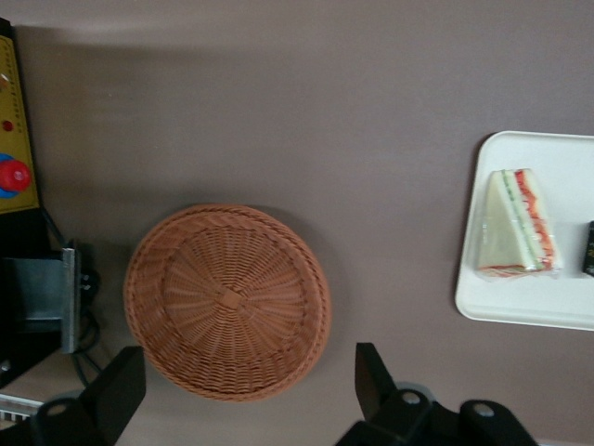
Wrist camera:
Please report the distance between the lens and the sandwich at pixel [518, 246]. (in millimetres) Maybe 426 millimetres.
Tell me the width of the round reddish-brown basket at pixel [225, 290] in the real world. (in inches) Roughly 11.3 inches.
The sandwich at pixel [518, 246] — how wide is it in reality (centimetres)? 8.0 centimetres, roughly.
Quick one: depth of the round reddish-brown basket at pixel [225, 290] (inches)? Roughly 21.3 inches.
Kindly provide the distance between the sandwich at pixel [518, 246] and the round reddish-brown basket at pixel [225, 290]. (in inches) It comes to 15.6 inches.
